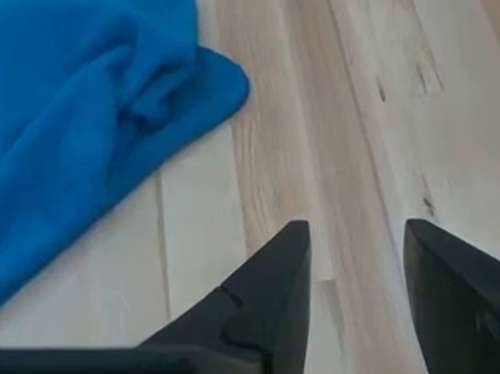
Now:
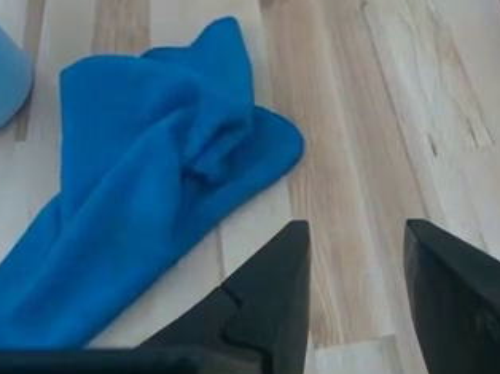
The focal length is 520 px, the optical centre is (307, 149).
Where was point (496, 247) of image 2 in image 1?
[439, 192]
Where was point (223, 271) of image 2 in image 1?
[162, 218]
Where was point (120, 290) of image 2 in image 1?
[52, 235]
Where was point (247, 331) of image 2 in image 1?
on the gripper
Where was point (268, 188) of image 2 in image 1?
[210, 131]
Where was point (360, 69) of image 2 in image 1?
[310, 10]
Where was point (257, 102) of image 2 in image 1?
[201, 42]
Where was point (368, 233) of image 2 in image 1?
[312, 178]
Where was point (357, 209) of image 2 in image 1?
[302, 154]
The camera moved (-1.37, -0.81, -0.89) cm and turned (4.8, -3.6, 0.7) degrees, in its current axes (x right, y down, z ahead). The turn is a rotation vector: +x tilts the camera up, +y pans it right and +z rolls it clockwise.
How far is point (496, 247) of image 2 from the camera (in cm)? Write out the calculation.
In image 1: (439, 192)
Lens distortion: small
With the camera's turn undone = (439, 192) rotated by (-4.8, 3.6, -0.7) degrees = (477, 236)
Shift in x = 477 - 496 = -19 px
Pixels from centre = 477 - 307 = 170 px
Depth = (focal length * move right - pixels from centre * move ahead) / shift = (520 * (-1.37) - 170 * (-0.89)) / (-19) = (-712.4 - (-151.3)) / (-19) = -561.1 / (-19) = 29.5 cm
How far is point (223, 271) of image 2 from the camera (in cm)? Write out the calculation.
In image 1: (162, 218)
Lens distortion: small
With the camera's turn undone = (162, 218) rotated by (-4.8, 3.6, -0.7) degrees = (196, 263)
Shift in x = 196 - 223 = -27 px
Pixels from centre = 196 - 307 = -111 px
Depth = (focal length * move right - pixels from centre * move ahead) / shift = (520 * (-1.37) - (-111) * (-0.89)) / (-27) = (-712.4 - 98.79) / (-27) = -811.19 / (-27) = 30.0 cm
